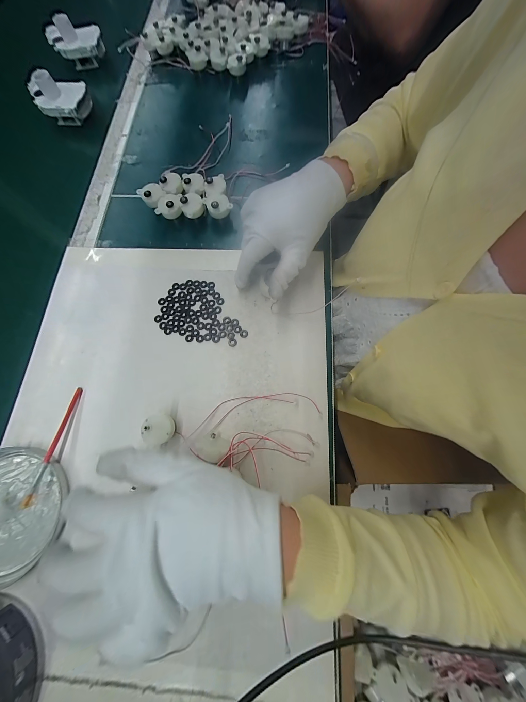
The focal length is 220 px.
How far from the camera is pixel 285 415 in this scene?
0.260 meters

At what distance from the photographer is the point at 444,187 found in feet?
0.523

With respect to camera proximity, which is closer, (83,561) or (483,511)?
(83,561)

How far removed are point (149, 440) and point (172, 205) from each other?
1.011 ft

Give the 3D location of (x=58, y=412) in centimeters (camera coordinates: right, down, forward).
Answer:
(-25.1, 7.5, 27.2)

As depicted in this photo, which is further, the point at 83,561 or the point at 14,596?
the point at 14,596

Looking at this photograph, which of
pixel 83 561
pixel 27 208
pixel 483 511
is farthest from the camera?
pixel 27 208

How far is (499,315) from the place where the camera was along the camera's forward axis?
5.70 inches

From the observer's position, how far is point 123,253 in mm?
327

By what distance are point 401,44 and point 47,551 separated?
951 mm

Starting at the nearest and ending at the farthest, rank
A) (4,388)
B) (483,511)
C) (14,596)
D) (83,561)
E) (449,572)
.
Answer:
(83,561) < (449,572) < (483,511) < (14,596) < (4,388)

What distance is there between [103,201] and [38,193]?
0.538 m

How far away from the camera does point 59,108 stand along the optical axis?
366 millimetres

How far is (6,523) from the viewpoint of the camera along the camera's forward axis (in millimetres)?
238

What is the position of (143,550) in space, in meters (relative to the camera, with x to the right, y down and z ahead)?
(-0.076, 0.127, 0.141)

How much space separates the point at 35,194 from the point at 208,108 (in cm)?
60.8

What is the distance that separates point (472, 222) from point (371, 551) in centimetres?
24.3

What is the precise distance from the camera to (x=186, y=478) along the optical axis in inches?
6.39

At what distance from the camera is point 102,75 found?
44.0cm

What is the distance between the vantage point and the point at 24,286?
0.726 m

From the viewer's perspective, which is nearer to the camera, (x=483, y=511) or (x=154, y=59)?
(x=483, y=511)

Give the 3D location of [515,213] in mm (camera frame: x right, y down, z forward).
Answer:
(152, -83, 134)

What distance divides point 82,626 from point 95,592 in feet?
0.045
